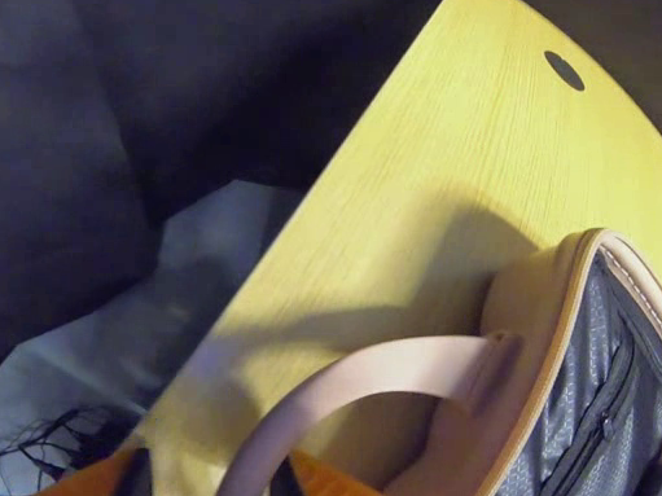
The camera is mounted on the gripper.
Q: camera-to-point at (389, 411) minus camera-to-point at (261, 481)?
A: 45 millimetres
Q: What's the camera depth reading for the point at (432, 363)?
A: 125 millimetres
Q: Please report the distance between the lens and the point at (268, 434).
A: 108 millimetres
Q: Can you tell how far the point at (130, 486) is from the camera?
A: 89 millimetres
Q: How far is the point at (389, 411) away from the point at (432, 363)?
A: 38 millimetres
Q: Is the point at (514, 411) nearer the camera than the point at (347, 465), or is it the reverse?
A: the point at (514, 411)
Q: need distance the point at (268, 434) to the point at (514, 411)
A: 76 millimetres
